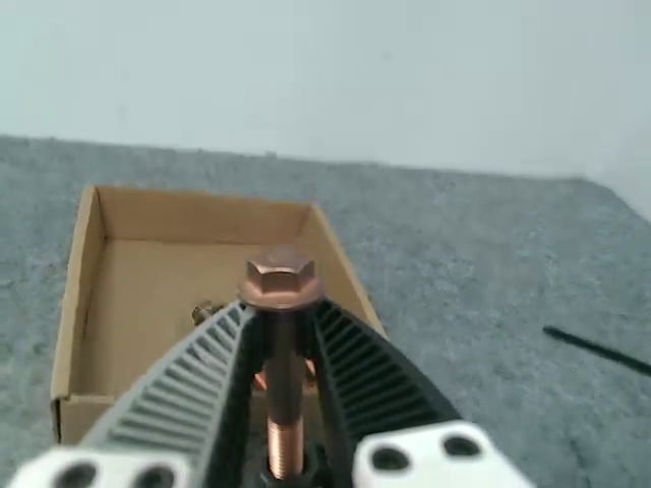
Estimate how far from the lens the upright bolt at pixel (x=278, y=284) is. 10.6 cm
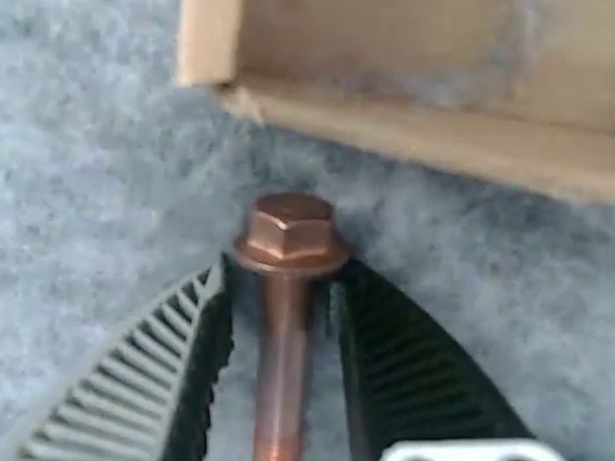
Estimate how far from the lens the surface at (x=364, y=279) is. 11.1 cm
